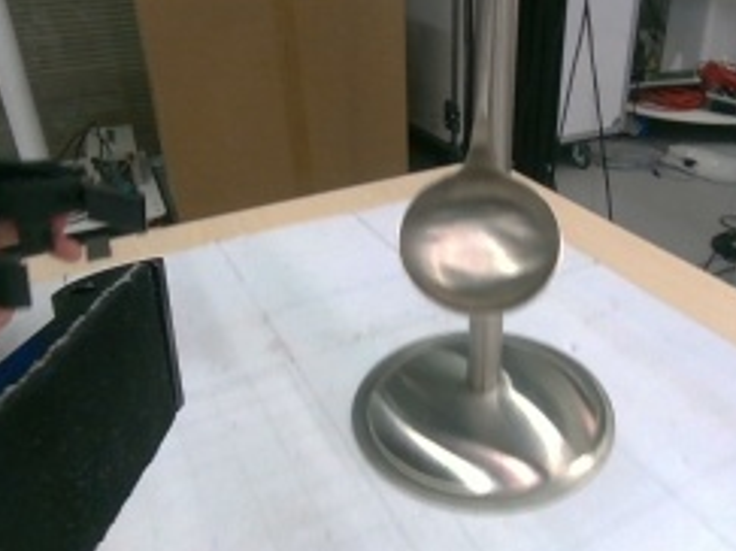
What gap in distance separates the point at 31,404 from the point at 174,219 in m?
2.078

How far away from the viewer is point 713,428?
350 millimetres

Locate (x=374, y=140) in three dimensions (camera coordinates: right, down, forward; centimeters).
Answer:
(2.1, -40.9, 198.9)

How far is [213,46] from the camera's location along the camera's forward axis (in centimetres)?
173.6

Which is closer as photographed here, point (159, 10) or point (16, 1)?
point (159, 10)

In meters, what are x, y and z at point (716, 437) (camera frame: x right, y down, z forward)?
(0.188, 0.088, 0.344)

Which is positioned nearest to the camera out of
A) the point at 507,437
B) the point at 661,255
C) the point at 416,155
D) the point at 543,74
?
the point at 507,437

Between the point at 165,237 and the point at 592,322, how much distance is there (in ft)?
1.304

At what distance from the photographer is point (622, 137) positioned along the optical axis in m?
2.782

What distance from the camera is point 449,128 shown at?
91.54 inches

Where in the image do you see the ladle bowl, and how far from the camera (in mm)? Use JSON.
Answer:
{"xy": [480, 237], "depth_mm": 292}

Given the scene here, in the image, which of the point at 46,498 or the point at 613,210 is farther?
the point at 613,210

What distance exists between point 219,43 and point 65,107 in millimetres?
908

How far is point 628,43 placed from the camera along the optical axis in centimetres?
242.3

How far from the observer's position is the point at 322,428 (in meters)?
0.375

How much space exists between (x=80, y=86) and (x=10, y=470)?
257.0cm

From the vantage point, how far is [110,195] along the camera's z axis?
38.7cm

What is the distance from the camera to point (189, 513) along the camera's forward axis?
328 millimetres
